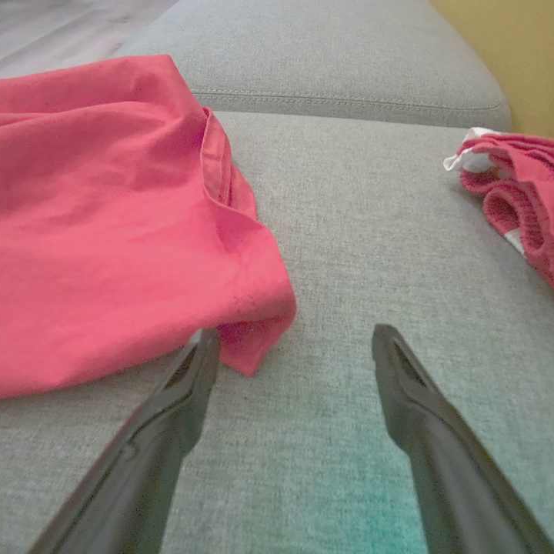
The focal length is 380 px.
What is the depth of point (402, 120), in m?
0.446
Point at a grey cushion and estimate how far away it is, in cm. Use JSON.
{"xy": [332, 58], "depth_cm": 46.0}
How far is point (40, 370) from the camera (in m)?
0.125
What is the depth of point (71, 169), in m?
0.188
